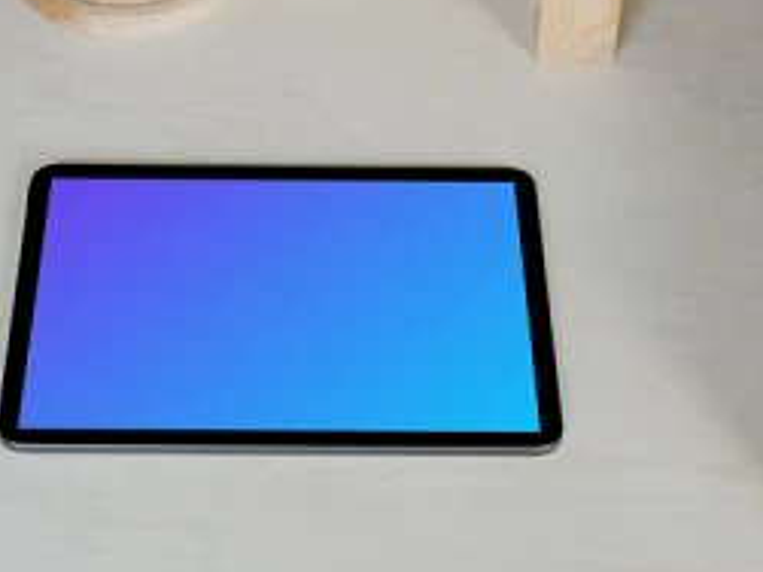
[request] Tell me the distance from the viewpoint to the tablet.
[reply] 1.5 meters
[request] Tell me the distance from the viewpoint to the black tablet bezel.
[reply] 1.4 meters
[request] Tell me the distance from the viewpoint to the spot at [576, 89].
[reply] 1.6 meters
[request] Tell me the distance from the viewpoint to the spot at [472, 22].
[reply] 1.6 meters
